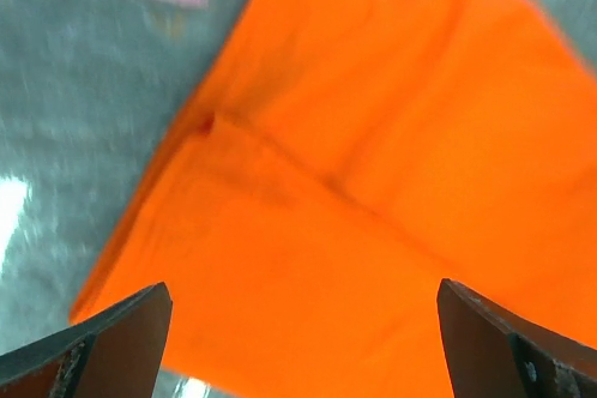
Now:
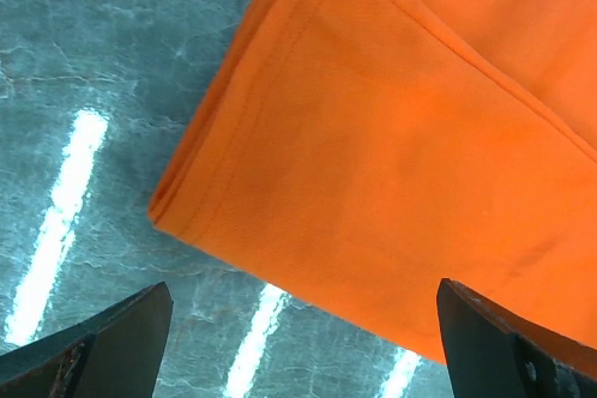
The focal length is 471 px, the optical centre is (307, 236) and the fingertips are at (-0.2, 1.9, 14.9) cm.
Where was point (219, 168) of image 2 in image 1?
[126, 284]
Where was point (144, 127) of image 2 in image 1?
[64, 255]
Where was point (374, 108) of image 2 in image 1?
[251, 230]
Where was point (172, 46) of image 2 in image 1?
[86, 192]
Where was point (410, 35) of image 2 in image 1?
[274, 177]
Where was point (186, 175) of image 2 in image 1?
[104, 286]
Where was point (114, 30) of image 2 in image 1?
[39, 183]
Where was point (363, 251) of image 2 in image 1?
[246, 339]
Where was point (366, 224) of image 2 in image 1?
[247, 318]
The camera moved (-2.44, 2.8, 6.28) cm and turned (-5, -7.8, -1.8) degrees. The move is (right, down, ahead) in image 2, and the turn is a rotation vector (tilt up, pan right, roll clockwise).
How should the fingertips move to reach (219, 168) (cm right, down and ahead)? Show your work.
Match in image 1: (126, 284)
Lens distortion: small
Without the rotation = (126, 284) rotated by (5, 7.8, 1.8) degrees = (196, 237)
Parallax in y = 237 - 168 = 69 px
Pixels from centre = 237 - 236 = 1 px
Depth = (focal length × move down - pixels from centre × move ahead) / parallax = (471 × 2.8 - 1 × 6.28) / 69 = (1318.8 - 6.28) / 69 = 1312.52 / 69 = 19.0 cm
Right of the camera = (x - centre x) × depth / focal length = (219 - 307) × 19.0 / 471 = -3.5 cm
Down from the camera = (y - centre y) × depth / focal length = (168 - 236) × 19.0 / 471 = -2.7 cm
Offset = (right, down, depth) - fingertips = (-3.5, -2.7, 19.0) - (-0.2, 1.9, 14.9) = (-3.3, -4.6, 4.1) cm
Between the fingers? no
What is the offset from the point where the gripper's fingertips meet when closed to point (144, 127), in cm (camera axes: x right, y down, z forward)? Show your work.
Match in image 1: (64, 255)
Lens distortion: small
Without the rotation = (64, 255) rotated by (5, 7.8, 1.8) degrees = (140, 208)
Parallax in y = 208 - 127 = 81 px
Pixels from centre = 208 - 236 = -28 px
Depth = (focal length × move down - pixels from centre × move ahead) / parallax = (471 × 2.8 - (-28) × 6.28) / 81 = (1318.8 - (-175.84)) / 81 = 1494.64 / 81 = 18.5 cm
Right of the camera = (x - centre x) × depth / focal length = (144 - 307) × 18.5 / 471 = -6.4 cm
Down from the camera = (y - centre y) × depth / focal length = (127 - 236) × 18.5 / 471 = -4.3 cm
Offset = (right, down, depth) - fingertips = (-6.4, -4.3, 18.5) - (-0.2, 1.9, 14.9) = (-6.2, -6.2, 3.6) cm
Between the fingers? no
